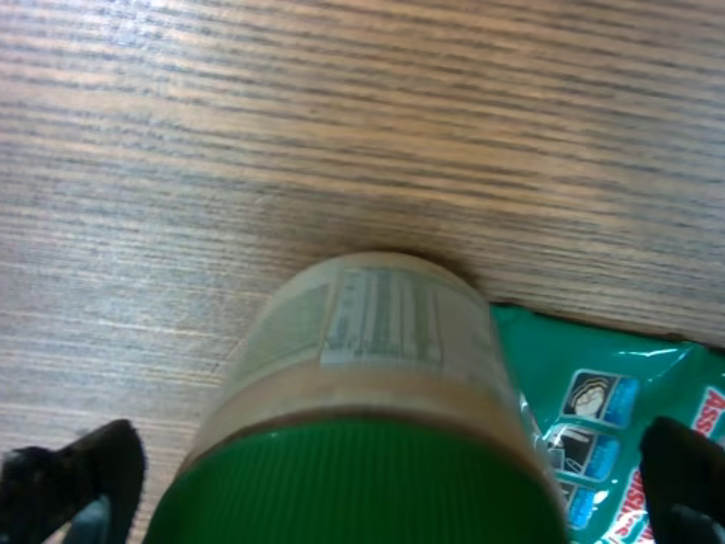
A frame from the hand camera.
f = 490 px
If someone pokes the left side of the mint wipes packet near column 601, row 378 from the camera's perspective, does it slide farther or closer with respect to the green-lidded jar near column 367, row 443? Farther
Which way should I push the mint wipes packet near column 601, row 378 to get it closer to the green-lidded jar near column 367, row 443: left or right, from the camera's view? Left
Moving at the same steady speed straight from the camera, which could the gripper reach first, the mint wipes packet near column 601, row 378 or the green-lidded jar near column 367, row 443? The green-lidded jar
